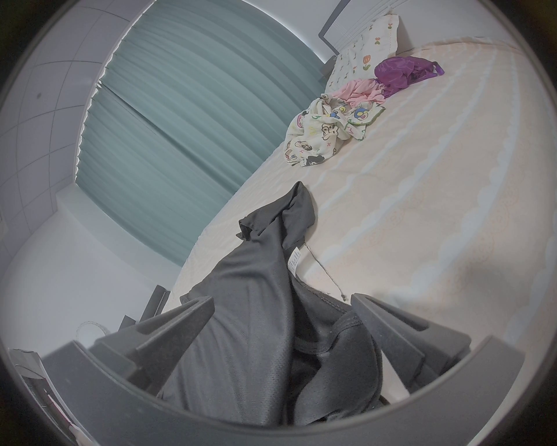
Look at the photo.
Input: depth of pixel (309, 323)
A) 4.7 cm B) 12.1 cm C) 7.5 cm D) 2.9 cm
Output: B) 12.1 cm
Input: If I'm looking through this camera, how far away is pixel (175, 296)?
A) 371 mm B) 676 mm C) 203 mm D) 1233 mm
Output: B) 676 mm
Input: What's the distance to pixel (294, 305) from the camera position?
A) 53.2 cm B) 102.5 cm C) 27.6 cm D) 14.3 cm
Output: D) 14.3 cm
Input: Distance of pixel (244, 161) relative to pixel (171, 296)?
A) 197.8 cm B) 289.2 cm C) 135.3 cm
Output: C) 135.3 cm
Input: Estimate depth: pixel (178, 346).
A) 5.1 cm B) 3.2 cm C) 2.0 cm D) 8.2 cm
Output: A) 5.1 cm
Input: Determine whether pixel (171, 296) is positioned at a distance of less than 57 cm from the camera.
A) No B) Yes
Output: A) No
